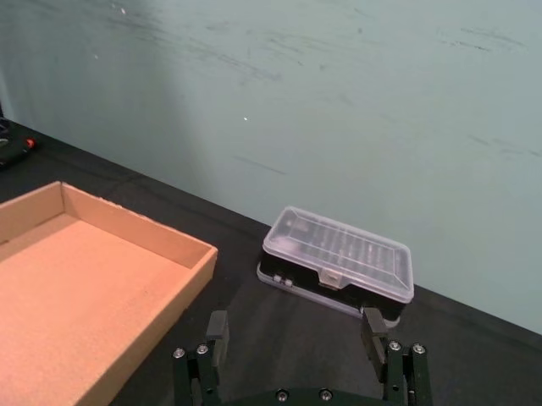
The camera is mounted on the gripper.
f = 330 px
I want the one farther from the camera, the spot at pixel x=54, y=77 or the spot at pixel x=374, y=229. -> From the camera's viewpoint, the farther of the spot at pixel x=54, y=77 and the spot at pixel x=374, y=229 is the spot at pixel x=54, y=77.
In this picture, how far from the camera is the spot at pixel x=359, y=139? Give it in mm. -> The spot at pixel x=359, y=139 lies at roughly 618 mm from the camera.
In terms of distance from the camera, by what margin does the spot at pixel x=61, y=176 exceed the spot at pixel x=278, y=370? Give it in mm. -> Compared with the spot at pixel x=278, y=370, the spot at pixel x=61, y=176 is farther from the lens by 174 mm.
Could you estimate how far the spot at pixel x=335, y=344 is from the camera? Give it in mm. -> The scene depth at the spot at pixel x=335, y=344 is 306 mm.
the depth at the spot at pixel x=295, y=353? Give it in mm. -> Measured from the camera, the spot at pixel x=295, y=353 is 289 mm away.
